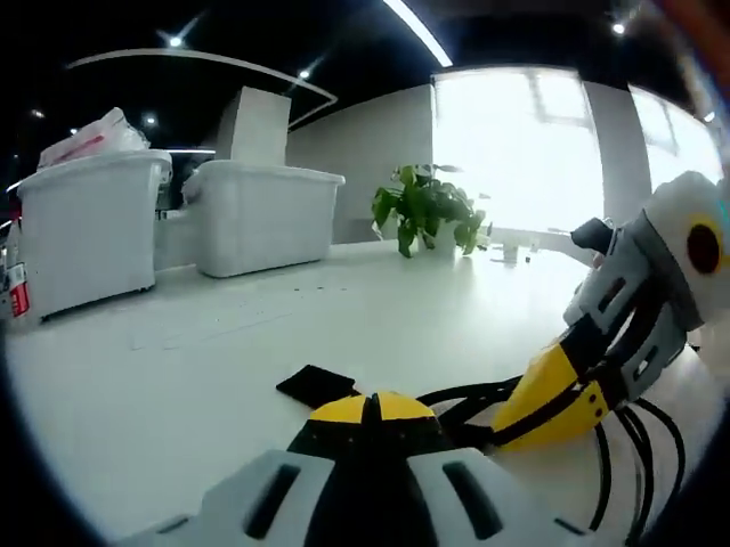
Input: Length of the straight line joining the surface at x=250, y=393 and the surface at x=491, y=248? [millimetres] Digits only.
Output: 1267
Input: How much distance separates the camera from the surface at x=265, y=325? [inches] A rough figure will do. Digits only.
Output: 9
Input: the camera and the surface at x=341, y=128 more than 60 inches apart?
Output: yes
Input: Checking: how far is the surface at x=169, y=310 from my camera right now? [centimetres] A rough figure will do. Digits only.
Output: 24
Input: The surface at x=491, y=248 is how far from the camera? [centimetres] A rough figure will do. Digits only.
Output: 116
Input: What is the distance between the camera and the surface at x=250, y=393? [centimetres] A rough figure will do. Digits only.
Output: 13
